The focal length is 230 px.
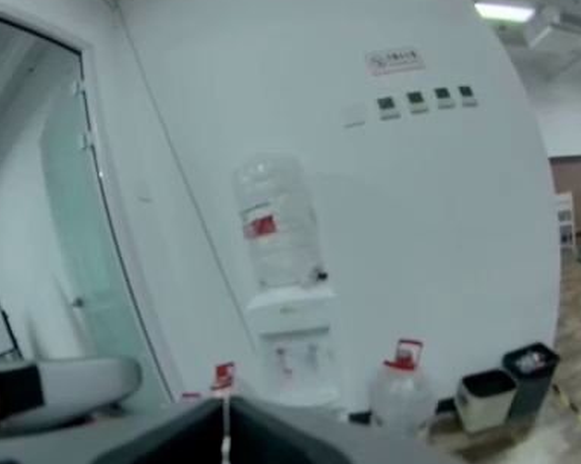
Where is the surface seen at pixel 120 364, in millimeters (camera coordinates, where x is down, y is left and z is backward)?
(66, 85, -82)

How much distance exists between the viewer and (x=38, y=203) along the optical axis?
46.45 inches

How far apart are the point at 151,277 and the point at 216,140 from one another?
2.266 feet

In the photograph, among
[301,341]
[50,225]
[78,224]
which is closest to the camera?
[301,341]

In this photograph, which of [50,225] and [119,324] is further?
[50,225]

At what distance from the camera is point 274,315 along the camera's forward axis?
71.2cm

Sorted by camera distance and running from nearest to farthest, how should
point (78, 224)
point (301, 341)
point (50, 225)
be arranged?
1. point (301, 341)
2. point (78, 224)
3. point (50, 225)

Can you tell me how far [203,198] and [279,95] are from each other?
1.855ft

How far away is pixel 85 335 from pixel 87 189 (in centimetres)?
115.0

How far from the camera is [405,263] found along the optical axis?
0.93 m

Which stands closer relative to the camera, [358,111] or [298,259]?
[298,259]

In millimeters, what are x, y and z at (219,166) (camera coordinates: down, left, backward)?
(-302, 302, -1008)

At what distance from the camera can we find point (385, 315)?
936 millimetres

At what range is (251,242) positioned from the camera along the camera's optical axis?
0.79 meters

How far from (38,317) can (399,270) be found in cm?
282.0

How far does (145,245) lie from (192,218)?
0.26 metres

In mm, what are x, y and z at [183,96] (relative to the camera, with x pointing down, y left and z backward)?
(-701, 481, -1026)

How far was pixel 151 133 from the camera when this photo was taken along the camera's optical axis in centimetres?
104.2

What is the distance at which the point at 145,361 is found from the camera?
76.0cm

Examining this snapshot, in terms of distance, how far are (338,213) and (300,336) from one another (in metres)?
0.50

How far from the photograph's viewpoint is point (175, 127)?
103.0cm

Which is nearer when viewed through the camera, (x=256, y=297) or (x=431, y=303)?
(x=256, y=297)

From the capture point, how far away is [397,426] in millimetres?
700
